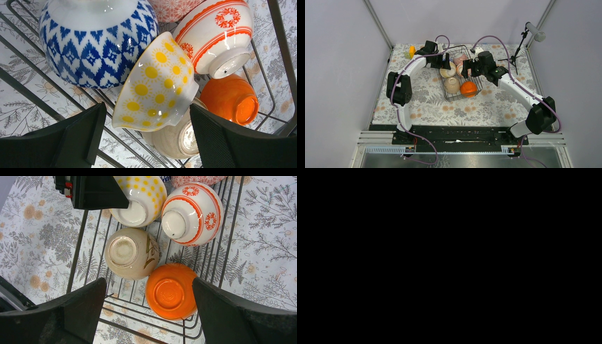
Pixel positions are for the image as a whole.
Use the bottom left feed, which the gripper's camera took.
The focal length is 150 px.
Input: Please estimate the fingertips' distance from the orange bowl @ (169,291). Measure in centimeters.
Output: 12.3
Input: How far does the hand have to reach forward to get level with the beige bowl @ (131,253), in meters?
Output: 0.108
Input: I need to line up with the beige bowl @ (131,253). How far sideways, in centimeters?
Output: 3.3 to the left
